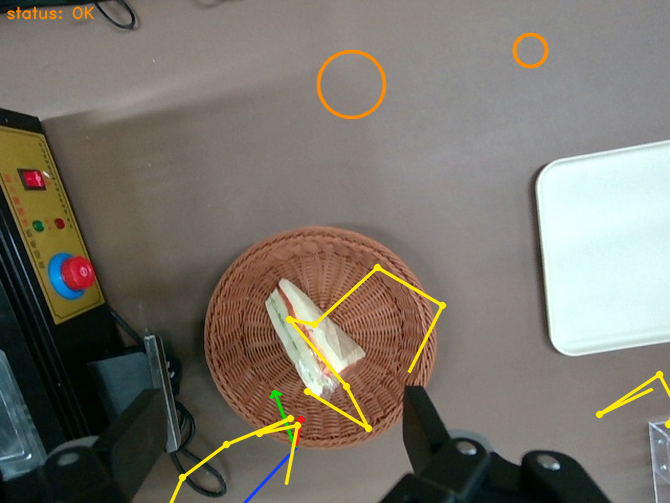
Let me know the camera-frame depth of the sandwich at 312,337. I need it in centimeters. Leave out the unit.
46.8
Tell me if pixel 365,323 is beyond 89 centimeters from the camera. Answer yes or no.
no
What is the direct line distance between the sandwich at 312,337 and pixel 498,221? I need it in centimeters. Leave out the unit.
28.7
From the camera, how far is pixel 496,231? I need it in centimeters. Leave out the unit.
53.7
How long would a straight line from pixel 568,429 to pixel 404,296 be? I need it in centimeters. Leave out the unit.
32.1
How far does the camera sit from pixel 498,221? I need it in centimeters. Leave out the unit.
53.5
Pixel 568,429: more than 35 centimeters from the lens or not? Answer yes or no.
yes
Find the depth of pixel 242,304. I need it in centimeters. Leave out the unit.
54.3
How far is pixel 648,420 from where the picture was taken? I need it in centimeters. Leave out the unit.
57.3
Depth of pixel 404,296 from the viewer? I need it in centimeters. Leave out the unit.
52.0
